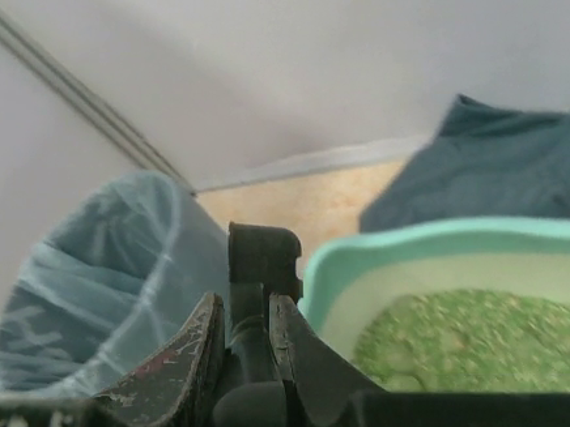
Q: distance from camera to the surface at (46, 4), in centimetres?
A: It's about 72.0 centimetres away.
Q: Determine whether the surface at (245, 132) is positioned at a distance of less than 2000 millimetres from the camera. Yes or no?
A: yes
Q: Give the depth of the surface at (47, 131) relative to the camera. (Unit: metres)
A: 0.807 metres, roughly.
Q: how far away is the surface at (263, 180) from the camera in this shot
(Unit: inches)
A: 34.6 inches from the camera.
